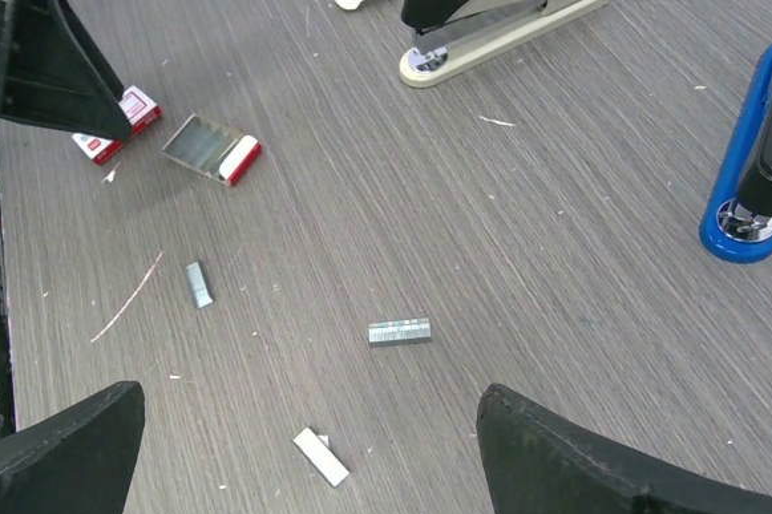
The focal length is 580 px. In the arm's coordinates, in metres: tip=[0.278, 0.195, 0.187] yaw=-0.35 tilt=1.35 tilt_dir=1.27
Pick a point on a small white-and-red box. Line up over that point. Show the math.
Small white-and-red box: at (146, 106)
Where the gripper would land: (378, 506)
Gap right in the image: about -0.169 m
Gap up in the image: about 0.313 m
Image right, in the arm's axes = (cos(yaw), sin(yaw)) = (cos(-0.35), sin(-0.35)) = (0.939, -0.343)
Image up, in the arm's axes = (-sin(yaw), cos(yaw)) = (0.343, 0.939)
Move = gap right * image right + gap up * image up = -0.169 * (0.939, -0.343) + 0.313 * (0.343, 0.939) = (-0.051, 0.352) m
New position = tip + move = (0.278, 0.195) + (-0.051, 0.352) = (0.227, 0.547) m
Length of the move = sqrt((-0.051)^2 + 0.352^2) = 0.356 m
Lined up before the move (within 0.02 m)? 0.356 >= 0.02, so no
